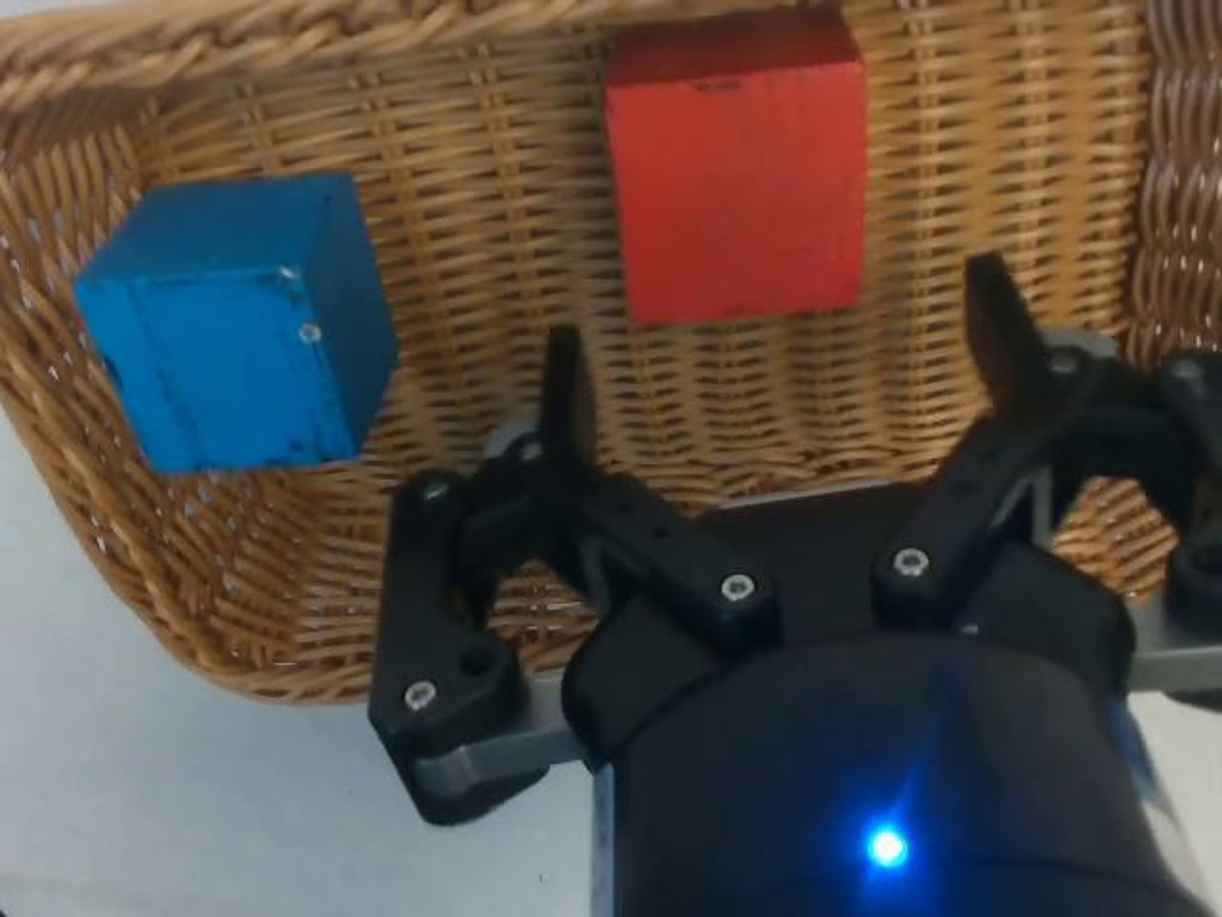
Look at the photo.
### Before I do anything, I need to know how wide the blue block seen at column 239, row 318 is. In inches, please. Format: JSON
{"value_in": 2.7}

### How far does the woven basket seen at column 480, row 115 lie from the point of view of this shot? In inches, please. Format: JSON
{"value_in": 10.7}

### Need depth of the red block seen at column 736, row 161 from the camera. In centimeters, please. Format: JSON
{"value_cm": 22.6}

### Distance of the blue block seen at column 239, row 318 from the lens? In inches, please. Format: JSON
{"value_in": 9.5}

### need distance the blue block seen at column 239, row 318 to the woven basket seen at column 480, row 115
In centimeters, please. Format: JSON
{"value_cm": 7.6}

